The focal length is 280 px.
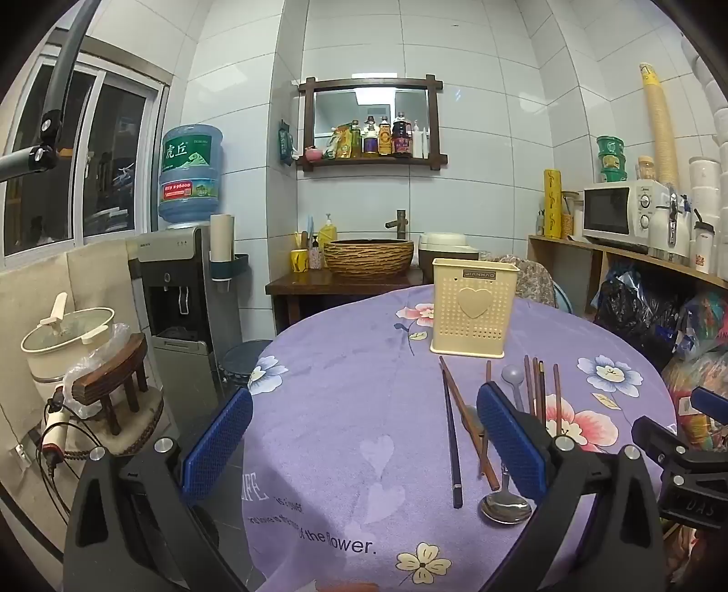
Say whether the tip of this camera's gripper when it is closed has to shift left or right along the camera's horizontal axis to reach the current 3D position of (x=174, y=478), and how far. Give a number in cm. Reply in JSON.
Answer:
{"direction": "left", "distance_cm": 5.1}

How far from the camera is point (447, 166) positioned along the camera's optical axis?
1293mm

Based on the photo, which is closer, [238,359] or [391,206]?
[238,359]

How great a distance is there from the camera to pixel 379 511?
185 millimetres

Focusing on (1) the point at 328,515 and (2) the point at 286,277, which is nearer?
(1) the point at 328,515

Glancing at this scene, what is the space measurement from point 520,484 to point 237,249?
3.936 feet

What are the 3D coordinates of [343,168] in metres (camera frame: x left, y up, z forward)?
(0.113, 0.713, 1.333)

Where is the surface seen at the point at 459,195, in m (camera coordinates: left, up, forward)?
(-0.496, 0.581, 1.332)

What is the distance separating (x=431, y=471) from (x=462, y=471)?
0.104 feet

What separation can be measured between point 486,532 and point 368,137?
146.1cm

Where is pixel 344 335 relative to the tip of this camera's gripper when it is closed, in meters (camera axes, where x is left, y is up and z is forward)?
(0.040, -0.023, 0.414)

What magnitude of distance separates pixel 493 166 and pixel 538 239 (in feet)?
1.504

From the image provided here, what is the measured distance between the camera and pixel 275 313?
1.141 meters

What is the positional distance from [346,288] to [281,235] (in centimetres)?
44.3

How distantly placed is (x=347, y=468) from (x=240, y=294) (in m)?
1.051

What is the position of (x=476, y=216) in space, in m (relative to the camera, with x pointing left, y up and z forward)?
(-0.596, 0.475, 1.355)

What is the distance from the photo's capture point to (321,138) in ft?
4.271

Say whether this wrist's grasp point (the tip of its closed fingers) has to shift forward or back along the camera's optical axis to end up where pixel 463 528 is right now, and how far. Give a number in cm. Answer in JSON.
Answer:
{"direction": "forward", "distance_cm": 2.9}

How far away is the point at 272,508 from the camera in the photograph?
186 mm

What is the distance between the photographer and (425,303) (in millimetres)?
737

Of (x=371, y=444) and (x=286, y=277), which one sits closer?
(x=371, y=444)

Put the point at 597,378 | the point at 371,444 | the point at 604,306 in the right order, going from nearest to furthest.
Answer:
1. the point at 371,444
2. the point at 597,378
3. the point at 604,306

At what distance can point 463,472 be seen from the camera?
0.221 metres

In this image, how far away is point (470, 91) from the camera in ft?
3.745

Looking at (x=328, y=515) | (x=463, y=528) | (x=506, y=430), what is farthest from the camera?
(x=328, y=515)

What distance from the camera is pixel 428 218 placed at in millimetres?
1379

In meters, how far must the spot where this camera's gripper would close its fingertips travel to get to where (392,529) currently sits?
0.147
